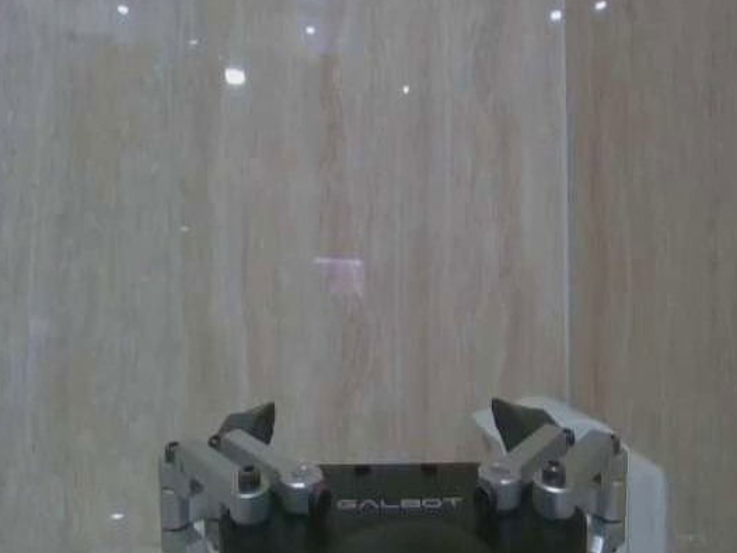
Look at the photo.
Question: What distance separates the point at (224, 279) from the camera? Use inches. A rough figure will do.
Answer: Around 21 in

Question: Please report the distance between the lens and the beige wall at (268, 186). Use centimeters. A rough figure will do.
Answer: Around 55 cm

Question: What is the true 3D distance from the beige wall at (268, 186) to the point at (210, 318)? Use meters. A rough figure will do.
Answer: Around 0.14 m

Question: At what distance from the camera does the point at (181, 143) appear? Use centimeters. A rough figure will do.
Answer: Around 53 cm

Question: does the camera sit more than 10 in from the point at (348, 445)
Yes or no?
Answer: Yes

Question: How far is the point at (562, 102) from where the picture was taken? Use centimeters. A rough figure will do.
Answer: Around 61 cm

